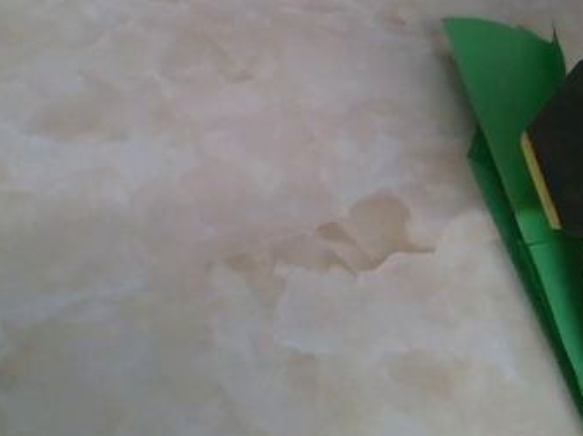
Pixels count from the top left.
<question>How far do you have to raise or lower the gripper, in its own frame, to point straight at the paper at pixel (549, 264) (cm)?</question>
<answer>Down: 8.7 centimetres</answer>
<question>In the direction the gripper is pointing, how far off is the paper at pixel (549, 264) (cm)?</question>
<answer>14.2 centimetres</answer>
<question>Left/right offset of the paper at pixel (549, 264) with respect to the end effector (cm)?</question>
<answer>Right: 10.2 centimetres</answer>
